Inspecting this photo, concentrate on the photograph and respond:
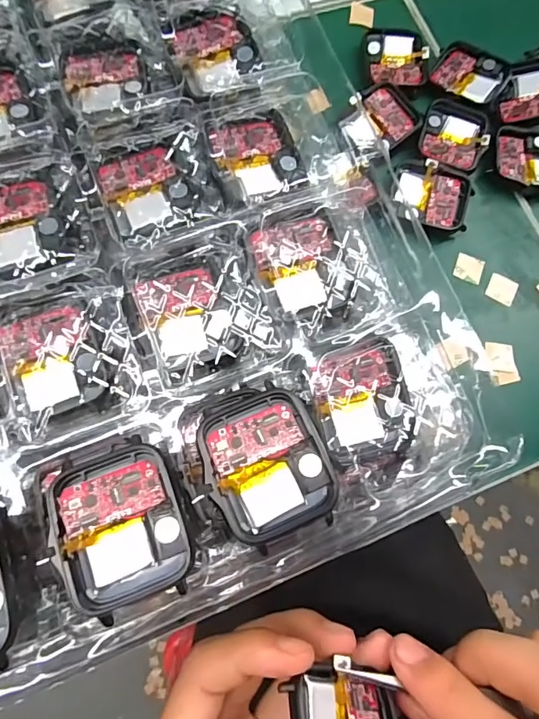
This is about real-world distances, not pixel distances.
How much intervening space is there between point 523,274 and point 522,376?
58 millimetres

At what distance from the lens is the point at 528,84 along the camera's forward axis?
276mm

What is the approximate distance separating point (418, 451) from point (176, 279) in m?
0.111

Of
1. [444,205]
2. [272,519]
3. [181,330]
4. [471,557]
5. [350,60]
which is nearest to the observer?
[272,519]

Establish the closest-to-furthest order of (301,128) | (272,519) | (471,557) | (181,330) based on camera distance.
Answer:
1. (272,519)
2. (181,330)
3. (301,128)
4. (471,557)

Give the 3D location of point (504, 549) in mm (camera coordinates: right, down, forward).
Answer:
(493, 398, 957)

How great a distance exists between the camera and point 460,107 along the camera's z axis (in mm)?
269

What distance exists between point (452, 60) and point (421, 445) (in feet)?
0.817

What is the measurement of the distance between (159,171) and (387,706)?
22.3 cm

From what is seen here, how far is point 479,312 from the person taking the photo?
0.817 feet

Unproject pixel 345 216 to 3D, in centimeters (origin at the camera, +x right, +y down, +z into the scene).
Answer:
(3.0, -5.5, 17.7)

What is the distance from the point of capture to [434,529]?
0.317m

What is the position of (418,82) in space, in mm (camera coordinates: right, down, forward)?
(89, -165, 272)

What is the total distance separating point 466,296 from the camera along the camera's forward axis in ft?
0.819

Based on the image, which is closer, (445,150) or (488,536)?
(445,150)

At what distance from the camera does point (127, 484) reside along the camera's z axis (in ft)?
0.469

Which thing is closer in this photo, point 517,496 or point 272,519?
point 272,519

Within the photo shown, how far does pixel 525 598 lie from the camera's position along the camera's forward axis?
0.935m

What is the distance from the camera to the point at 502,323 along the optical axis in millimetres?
250

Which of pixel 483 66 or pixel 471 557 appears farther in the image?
pixel 471 557

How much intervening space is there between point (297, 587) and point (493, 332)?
198mm

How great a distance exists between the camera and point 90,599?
0.135m

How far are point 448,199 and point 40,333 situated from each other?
8.57 inches
